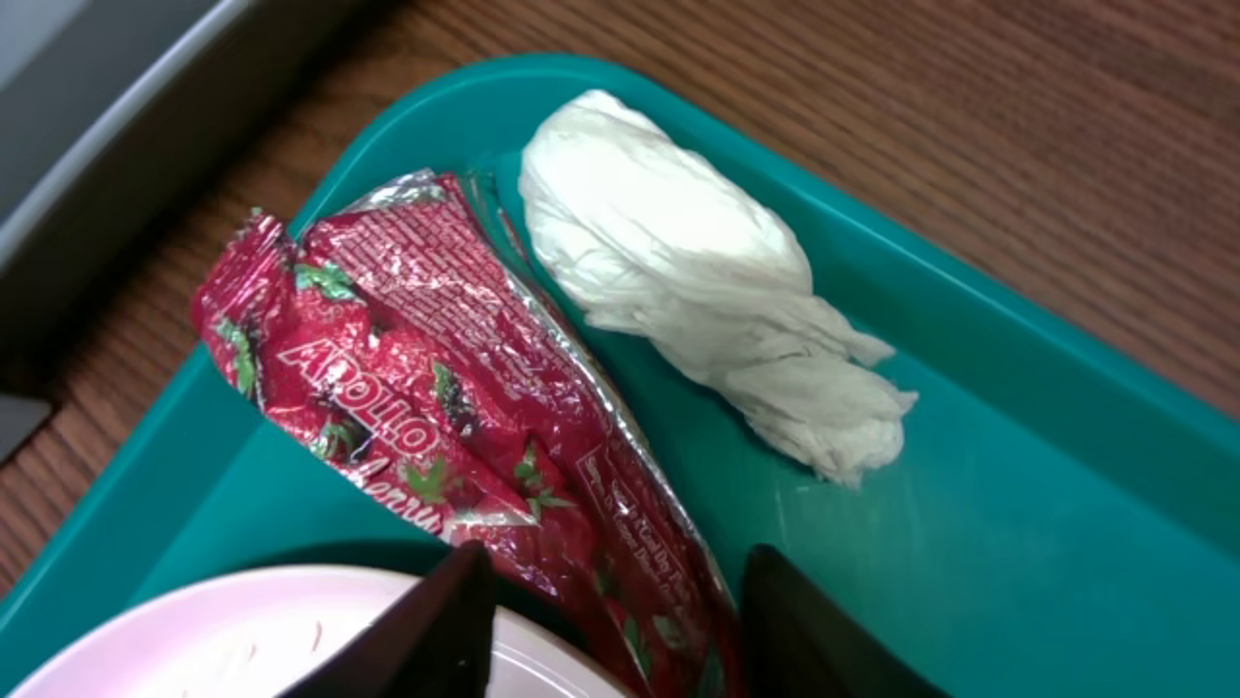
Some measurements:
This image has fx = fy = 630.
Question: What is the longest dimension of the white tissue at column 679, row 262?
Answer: 84 millimetres

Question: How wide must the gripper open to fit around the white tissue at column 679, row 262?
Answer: 32 millimetres

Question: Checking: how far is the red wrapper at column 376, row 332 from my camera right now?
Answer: 121 millimetres

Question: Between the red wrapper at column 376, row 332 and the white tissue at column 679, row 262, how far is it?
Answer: 59 millimetres

